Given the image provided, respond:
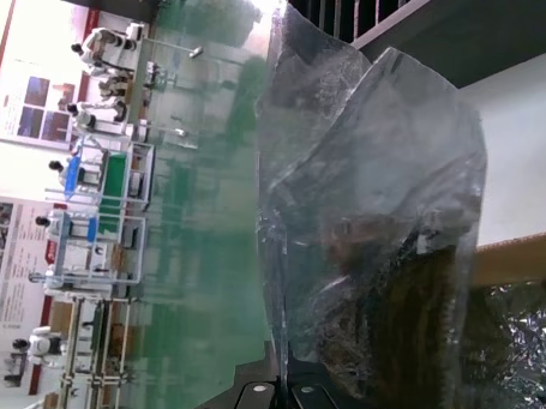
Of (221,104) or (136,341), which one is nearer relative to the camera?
(221,104)

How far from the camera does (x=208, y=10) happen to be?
531.4cm

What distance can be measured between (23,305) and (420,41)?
7.69m

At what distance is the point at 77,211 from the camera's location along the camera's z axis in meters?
6.72

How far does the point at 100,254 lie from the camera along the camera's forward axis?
6794 mm

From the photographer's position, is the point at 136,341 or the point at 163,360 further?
the point at 136,341

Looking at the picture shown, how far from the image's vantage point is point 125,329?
6.28 m

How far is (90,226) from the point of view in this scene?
6.65m

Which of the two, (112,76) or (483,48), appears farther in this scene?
(112,76)

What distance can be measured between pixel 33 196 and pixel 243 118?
16.098 ft

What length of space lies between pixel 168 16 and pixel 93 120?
86.25 inches

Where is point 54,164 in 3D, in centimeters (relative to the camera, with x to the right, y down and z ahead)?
(-320.6, -58.1, 678.3)

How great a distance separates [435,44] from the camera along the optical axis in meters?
0.42

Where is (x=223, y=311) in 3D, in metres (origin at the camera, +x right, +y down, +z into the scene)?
(-0.366, 0.788, 3.516)

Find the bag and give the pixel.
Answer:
(371, 247)

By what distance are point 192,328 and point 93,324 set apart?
266.0cm

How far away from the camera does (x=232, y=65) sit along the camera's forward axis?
4.23 metres

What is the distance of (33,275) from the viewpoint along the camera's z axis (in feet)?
22.04
